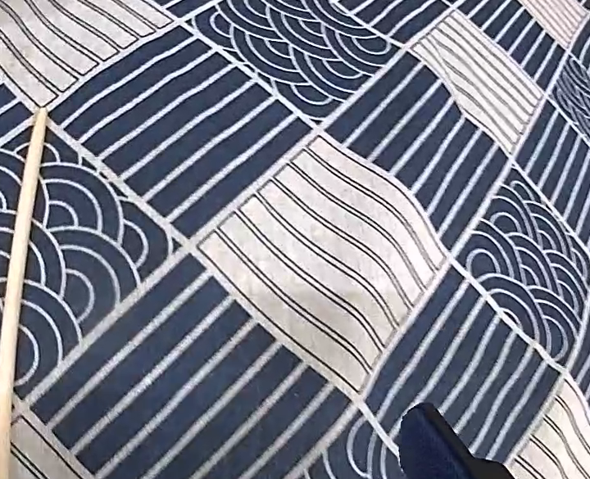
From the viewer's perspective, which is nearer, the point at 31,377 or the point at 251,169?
the point at 31,377

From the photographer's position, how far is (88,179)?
6.30 inches

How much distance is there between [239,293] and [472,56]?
0.191 meters

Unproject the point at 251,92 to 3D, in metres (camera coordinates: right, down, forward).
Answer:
(-0.016, -0.058, 0.195)

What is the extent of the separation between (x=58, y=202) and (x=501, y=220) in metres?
0.183

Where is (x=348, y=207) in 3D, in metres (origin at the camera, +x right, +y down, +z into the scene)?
(0.020, -0.012, 0.189)

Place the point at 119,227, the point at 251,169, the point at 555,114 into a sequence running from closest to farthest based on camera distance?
the point at 119,227, the point at 251,169, the point at 555,114

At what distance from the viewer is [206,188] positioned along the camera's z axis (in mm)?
174

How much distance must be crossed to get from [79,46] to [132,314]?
11.2cm

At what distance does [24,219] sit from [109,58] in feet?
0.250

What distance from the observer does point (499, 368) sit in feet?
0.617

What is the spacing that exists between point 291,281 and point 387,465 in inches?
2.85

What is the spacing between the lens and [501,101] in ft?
0.820

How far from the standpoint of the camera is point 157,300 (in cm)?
15.4

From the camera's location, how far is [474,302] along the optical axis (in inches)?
7.67

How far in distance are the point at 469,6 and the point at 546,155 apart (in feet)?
0.342

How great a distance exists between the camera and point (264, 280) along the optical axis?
0.168m

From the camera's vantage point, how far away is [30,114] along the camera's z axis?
0.162 metres

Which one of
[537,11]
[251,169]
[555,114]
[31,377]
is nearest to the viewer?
[31,377]

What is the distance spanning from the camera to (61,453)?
12.7 centimetres

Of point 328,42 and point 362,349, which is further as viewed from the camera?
point 328,42

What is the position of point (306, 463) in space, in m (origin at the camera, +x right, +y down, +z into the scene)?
(0.006, 0.071, 0.150)

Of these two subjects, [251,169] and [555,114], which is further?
[555,114]
